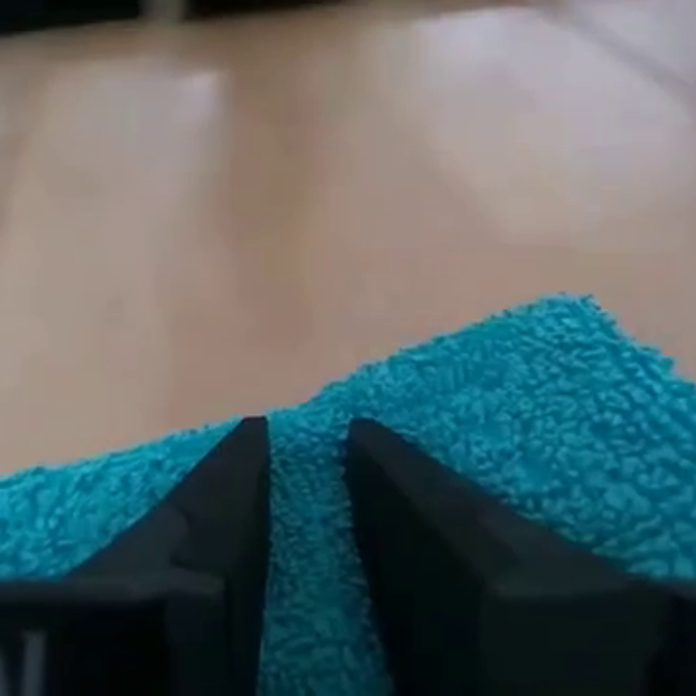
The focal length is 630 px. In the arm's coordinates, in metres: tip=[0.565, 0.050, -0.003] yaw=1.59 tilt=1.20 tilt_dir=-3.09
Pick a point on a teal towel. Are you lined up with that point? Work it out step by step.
Teal towel: at (551, 406)
Where the gripper would land if it went straight down: (323, 456)
Gap right in the picture ≈ 0.039 m
Gap up in the picture ≈ 0.004 m
Picture right, in the arm's axes = (cos(yaw), sin(yaw)) = (cos(1.59), sin(1.59)) = (-0.019, 1.000)
Picture up, in the arm's axes = (-sin(yaw), cos(yaw)) = (-1.000, -0.019)
Move = gap right · picture right + gap up · picture up = 0.039 · (-0.019, 1.000) + 0.004 · (-1.000, -0.019) = (-0.005, 0.039) m
Target = tip + move = (0.565, 0.050) + (-0.005, 0.039) = (0.560, 0.089) m
Length of the move = √((-0.005)² + 0.039²) = 0.039 m
Lined up (within 0.02 m)? 0.039 ≥ 0.02, so no
